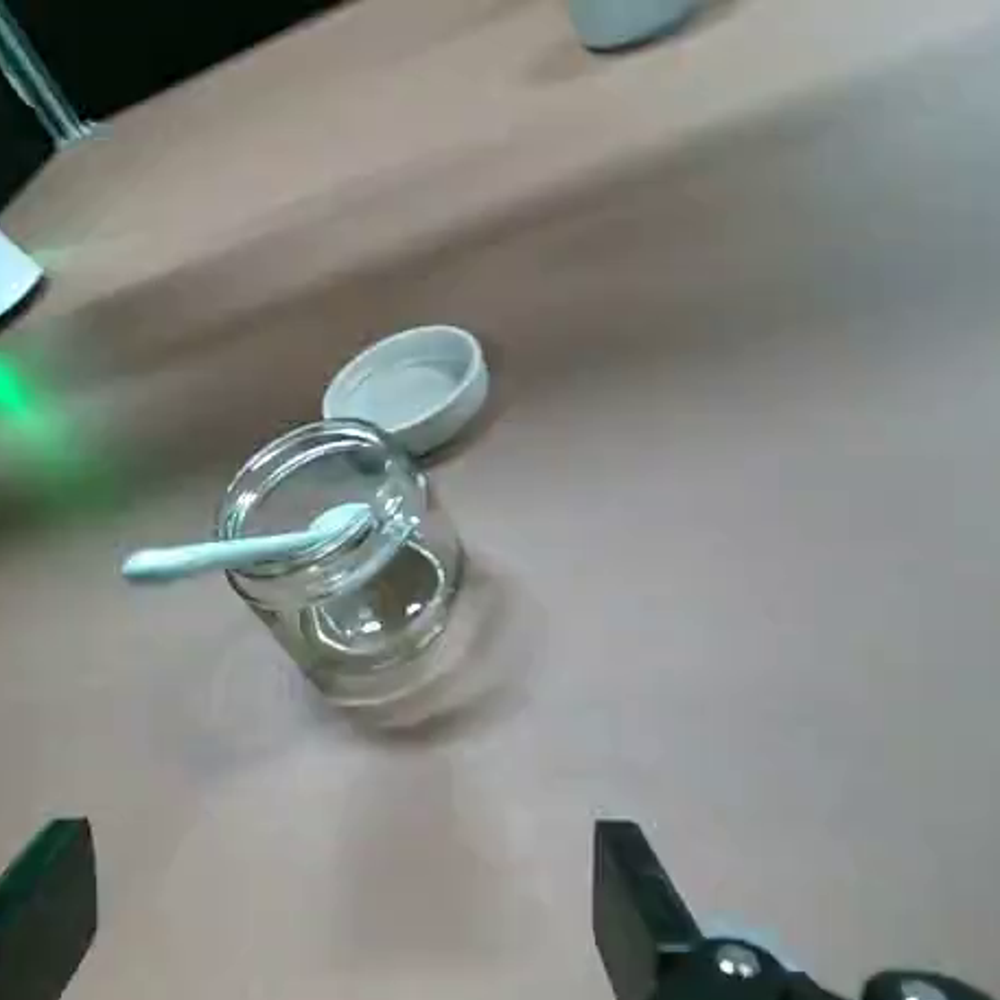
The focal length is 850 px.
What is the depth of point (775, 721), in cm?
24.8
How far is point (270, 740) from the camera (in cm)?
32.3
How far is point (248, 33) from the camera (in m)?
1.251
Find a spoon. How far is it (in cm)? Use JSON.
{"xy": [154, 563], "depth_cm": 25.8}
